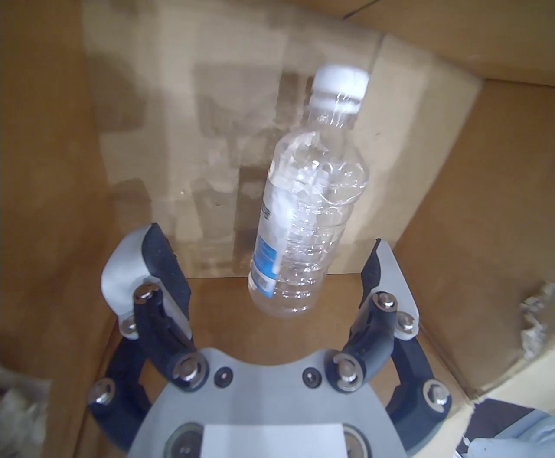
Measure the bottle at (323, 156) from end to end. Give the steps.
Real span: about 17.1 cm
Edges: (278, 316), (349, 66)
Span in pixels = sqrt((349 - 278)^2 + (316 - 66)^2) = 260 px
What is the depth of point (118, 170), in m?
0.143
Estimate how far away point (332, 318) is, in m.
0.204
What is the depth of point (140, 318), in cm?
7.3
